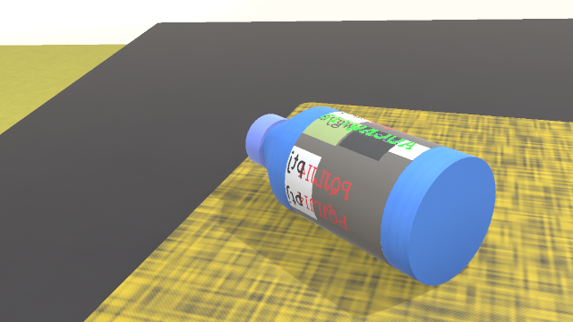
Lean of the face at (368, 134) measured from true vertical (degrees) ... 79
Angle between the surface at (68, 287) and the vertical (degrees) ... 90
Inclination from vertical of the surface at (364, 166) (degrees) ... 45
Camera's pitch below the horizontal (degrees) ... 23
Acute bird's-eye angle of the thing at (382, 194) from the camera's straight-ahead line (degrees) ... 38
